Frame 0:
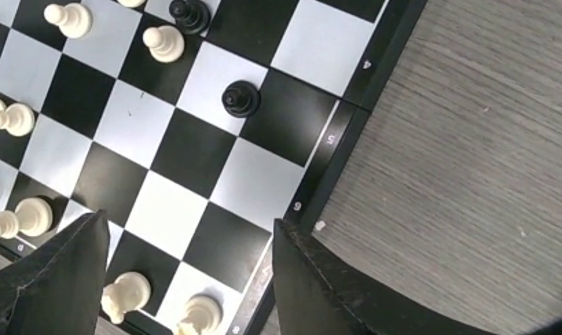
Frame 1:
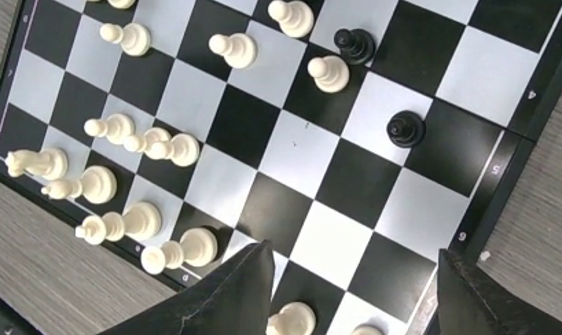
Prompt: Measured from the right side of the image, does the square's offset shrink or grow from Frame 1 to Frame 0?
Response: grow

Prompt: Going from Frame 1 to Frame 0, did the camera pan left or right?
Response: right

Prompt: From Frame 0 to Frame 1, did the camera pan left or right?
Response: left

